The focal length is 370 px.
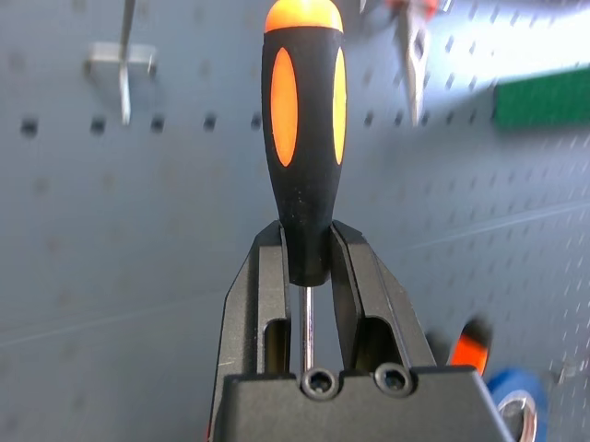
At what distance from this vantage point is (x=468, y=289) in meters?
0.30

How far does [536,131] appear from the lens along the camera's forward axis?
319mm

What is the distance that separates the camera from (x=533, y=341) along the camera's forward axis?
341 mm

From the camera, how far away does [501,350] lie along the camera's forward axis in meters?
0.32

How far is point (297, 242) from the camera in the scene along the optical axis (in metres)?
0.12

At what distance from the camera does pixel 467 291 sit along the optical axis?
0.30m

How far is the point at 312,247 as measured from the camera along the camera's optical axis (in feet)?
0.41

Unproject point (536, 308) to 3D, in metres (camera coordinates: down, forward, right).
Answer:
(0.081, 0.341, 0.228)

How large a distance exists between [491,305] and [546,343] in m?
0.09

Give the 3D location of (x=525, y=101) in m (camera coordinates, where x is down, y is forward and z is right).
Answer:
(-0.095, 0.281, 0.180)

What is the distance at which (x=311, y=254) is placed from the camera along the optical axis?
124 mm

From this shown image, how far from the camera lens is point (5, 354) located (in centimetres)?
18.7

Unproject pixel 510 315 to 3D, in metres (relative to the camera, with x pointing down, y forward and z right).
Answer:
(0.083, 0.325, 0.194)
